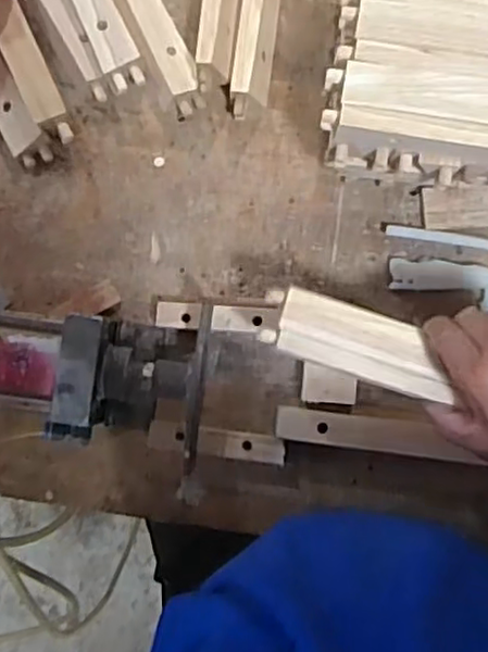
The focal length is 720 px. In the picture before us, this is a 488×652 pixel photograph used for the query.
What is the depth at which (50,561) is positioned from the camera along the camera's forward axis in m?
1.62

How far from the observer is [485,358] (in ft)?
1.68

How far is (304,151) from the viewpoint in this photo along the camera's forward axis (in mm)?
714

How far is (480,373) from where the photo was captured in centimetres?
51.4

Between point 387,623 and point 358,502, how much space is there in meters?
0.31

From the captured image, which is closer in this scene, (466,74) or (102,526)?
(466,74)

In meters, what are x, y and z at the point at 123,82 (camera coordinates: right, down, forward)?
(-0.116, -0.236, 0.688)

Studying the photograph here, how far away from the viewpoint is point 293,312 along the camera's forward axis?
0.57 metres

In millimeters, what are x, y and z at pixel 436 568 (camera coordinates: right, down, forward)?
(124, 156, 480)

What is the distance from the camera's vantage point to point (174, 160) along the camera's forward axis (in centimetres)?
71.4

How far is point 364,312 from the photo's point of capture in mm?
576

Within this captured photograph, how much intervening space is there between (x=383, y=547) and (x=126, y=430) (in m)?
0.30

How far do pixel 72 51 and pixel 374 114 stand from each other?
321 millimetres

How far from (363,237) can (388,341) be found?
0.16 metres

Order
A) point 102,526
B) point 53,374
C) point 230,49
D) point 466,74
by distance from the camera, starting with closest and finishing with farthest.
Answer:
point 466,74 < point 53,374 < point 230,49 < point 102,526

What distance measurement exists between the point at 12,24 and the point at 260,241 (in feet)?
1.03

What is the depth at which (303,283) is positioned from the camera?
2.318ft

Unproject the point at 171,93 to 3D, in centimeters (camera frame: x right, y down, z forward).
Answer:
(-7.1, -22.5, 69.3)

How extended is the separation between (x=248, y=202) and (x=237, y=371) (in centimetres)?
16.5

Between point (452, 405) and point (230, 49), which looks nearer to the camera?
point (452, 405)

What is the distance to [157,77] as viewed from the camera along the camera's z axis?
696mm

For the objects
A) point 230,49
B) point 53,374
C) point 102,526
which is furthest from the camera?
point 102,526
